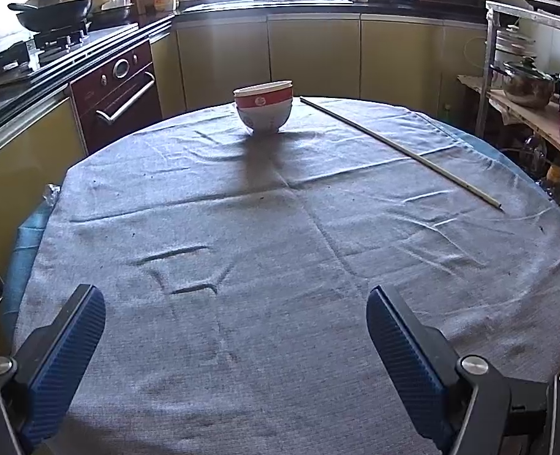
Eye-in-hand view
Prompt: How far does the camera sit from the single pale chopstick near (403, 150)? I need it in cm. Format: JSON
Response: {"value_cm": 67.7}

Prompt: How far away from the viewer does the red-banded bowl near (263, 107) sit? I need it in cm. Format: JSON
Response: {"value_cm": 68.7}

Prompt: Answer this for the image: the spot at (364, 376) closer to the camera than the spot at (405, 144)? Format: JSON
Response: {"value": true}

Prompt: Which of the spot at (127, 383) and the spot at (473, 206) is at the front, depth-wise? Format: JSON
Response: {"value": "spot at (127, 383)"}

